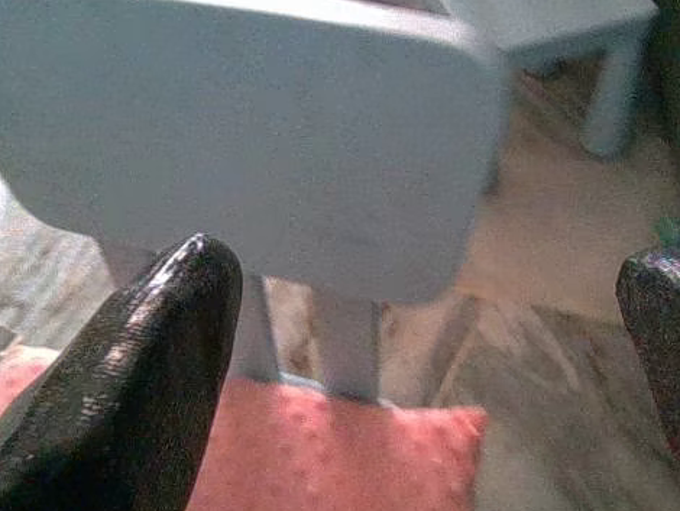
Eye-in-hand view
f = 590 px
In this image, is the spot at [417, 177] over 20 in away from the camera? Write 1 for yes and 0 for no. 0
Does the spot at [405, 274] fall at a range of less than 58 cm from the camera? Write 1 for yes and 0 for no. 1
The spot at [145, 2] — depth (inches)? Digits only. 10.7
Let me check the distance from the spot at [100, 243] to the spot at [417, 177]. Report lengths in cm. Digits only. 27.4
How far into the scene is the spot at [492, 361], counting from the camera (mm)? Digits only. 863
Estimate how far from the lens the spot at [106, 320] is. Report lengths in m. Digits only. 0.074
